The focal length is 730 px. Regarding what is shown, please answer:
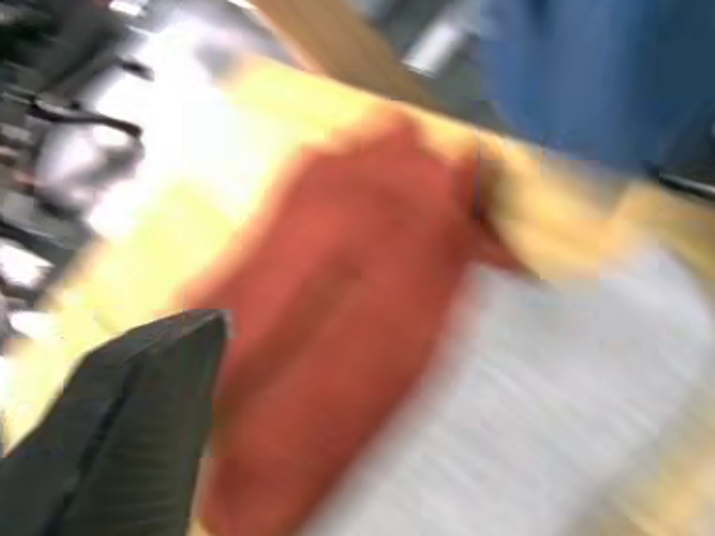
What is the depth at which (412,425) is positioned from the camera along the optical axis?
0.26 meters

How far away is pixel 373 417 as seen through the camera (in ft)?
0.90

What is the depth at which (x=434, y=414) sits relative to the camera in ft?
0.85

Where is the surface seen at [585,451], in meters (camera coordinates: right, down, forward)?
(0.069, 0.055, 0.214)

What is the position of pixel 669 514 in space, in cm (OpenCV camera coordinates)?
(8.7, 6.9, 19.6)

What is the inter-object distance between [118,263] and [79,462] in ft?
1.53

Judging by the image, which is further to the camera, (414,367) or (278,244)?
(278,244)

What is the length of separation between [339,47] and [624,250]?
0.877 feet

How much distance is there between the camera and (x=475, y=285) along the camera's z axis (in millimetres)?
274

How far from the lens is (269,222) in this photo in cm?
39.9

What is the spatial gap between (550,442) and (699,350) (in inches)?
2.10

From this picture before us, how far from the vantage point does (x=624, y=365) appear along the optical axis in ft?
0.72

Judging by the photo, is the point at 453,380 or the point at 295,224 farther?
the point at 295,224

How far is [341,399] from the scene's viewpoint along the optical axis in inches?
11.26

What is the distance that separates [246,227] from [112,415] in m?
0.35

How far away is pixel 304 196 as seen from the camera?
15.32 inches

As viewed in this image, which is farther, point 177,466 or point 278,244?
point 278,244
